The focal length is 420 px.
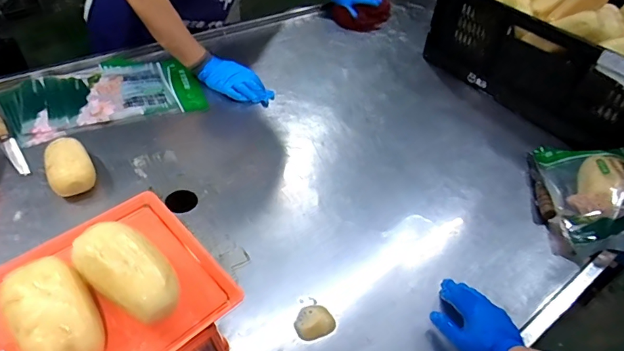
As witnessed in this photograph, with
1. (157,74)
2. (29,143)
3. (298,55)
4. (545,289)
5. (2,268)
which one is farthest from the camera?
(298,55)

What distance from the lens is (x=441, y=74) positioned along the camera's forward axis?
4.071ft

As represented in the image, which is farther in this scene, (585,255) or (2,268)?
(585,255)

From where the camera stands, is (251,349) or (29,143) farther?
(29,143)

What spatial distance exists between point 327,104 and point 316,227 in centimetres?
40.8

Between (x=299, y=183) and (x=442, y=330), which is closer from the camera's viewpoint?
(x=442, y=330)

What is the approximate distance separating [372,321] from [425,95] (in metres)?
0.71

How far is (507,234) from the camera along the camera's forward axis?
83.0cm

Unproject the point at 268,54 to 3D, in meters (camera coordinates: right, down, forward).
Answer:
(-0.134, -0.371, 1.296)

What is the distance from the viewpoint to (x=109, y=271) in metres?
0.47

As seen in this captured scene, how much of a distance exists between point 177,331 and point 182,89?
724mm

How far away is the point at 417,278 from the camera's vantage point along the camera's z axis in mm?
728

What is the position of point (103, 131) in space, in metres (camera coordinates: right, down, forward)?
(-0.461, -0.097, 0.935)

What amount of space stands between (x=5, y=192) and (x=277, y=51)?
0.80 metres

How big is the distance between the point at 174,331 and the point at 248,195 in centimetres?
38.0

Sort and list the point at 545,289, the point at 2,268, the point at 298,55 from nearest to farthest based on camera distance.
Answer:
the point at 2,268, the point at 545,289, the point at 298,55

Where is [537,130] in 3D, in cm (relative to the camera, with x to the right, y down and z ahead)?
(57.7, -11.5, 108.2)

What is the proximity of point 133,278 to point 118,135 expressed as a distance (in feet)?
1.84

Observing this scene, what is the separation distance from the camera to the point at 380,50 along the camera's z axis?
131.6cm

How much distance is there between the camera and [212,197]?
2.700 feet

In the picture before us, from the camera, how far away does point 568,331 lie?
1719 mm

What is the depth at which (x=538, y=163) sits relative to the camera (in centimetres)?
97.7

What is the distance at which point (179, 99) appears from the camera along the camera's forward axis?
1.04m
